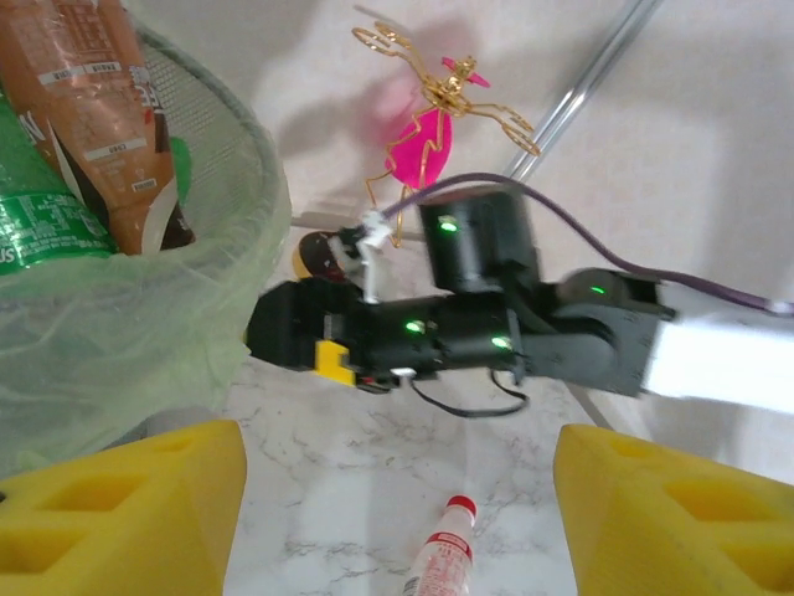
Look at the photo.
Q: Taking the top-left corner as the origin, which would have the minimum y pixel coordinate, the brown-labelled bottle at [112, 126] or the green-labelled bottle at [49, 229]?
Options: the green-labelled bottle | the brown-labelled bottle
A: the brown-labelled bottle
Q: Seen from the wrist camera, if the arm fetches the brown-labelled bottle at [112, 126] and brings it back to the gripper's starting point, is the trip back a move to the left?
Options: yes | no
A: no
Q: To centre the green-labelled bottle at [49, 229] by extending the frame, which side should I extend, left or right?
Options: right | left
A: left
